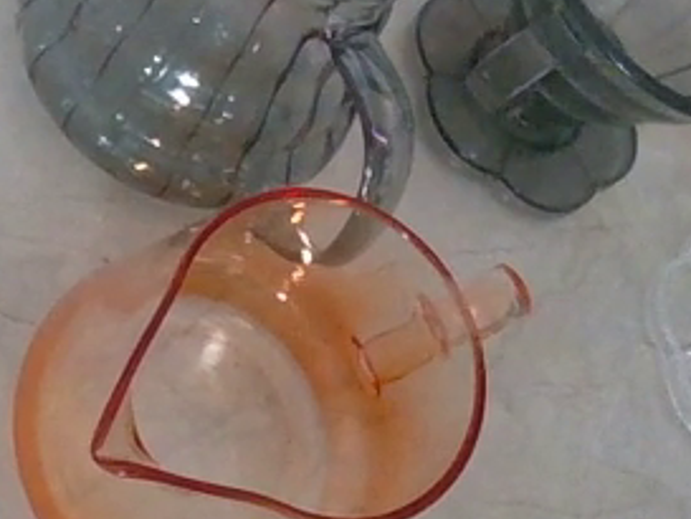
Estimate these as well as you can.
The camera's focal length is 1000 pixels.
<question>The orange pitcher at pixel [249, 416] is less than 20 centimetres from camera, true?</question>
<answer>no</answer>
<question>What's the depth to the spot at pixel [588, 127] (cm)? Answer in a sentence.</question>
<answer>Seen from the camera, the spot at pixel [588, 127] lies at a depth of 38.7 centimetres.</answer>
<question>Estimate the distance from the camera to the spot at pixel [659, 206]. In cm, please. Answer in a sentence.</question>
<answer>The distance between the lens and the spot at pixel [659, 206] is 40.9 centimetres.</answer>
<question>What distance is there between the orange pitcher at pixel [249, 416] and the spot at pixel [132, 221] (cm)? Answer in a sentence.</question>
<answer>As the crow flies, the orange pitcher at pixel [249, 416] to the spot at pixel [132, 221] is 6.7 centimetres.</answer>
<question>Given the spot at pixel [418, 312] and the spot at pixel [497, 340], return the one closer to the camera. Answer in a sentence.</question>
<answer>Between the spot at pixel [418, 312] and the spot at pixel [497, 340], the one closer to the camera is the spot at pixel [418, 312].</answer>
